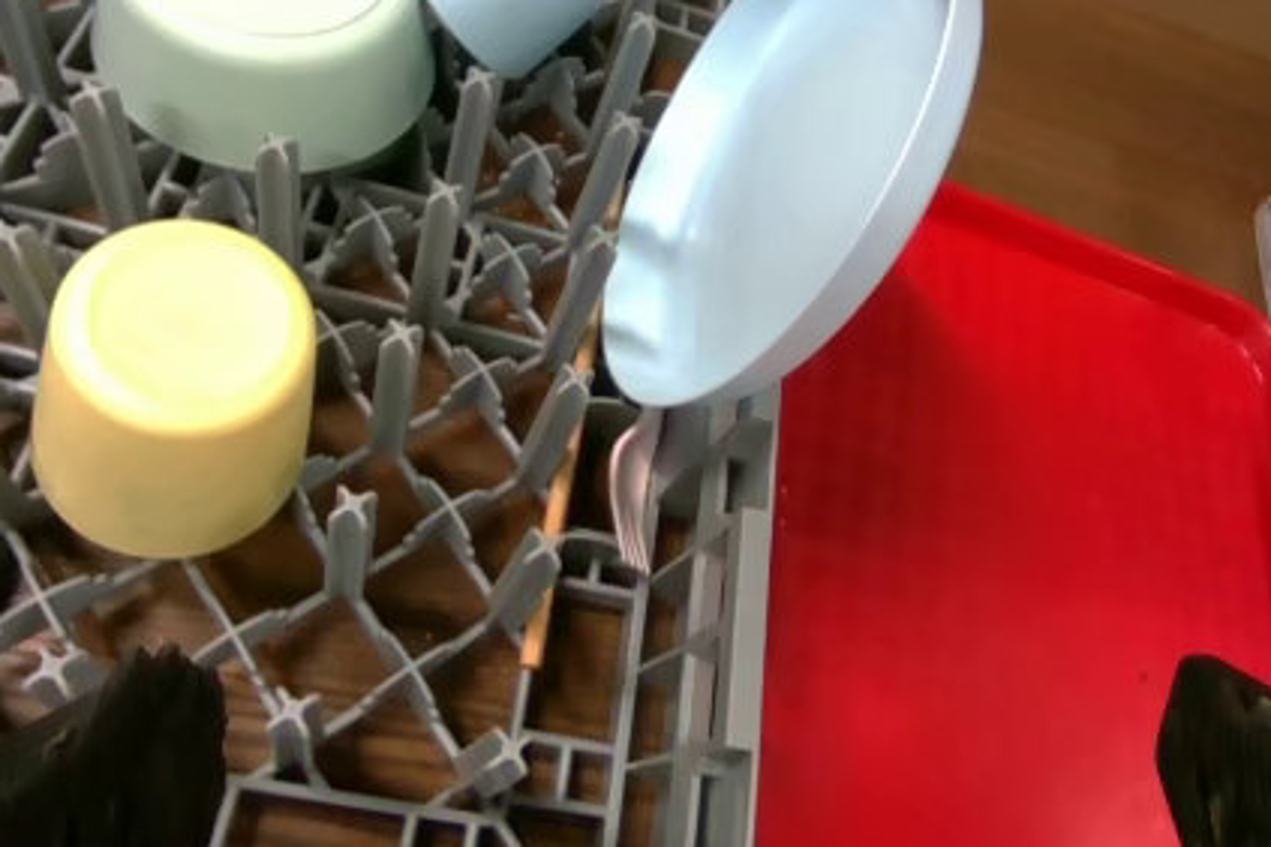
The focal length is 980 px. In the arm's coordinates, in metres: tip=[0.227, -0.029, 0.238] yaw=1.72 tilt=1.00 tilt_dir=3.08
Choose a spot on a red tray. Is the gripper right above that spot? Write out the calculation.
Red tray: at (1056, 521)
Where the gripper would land: (442, 837)
Offset right in the image ≈ 0.252 m
Offset up in the image ≈ 0.135 m
Image right, in the arm's axes = (cos(yaw), sin(yaw)) = (cos(1.72), sin(1.72)) = (-0.149, 0.989)
Image up, in the arm's axes = (-sin(yaw), cos(yaw)) = (-0.989, -0.149)
Move = offset right · image right + offset up · image up = 0.252 · (-0.149, 0.989) + 0.135 · (-0.989, -0.149) = (-0.171, 0.229) m
New position = tip + move = (0.227, -0.029) + (-0.171, 0.229) = (0.056, 0.200) m
Distance to move = √((-0.171)² + 0.229²) = 0.286 m
Lined up (within 0.02 m)? 0.286 ≥ 0.02, so no
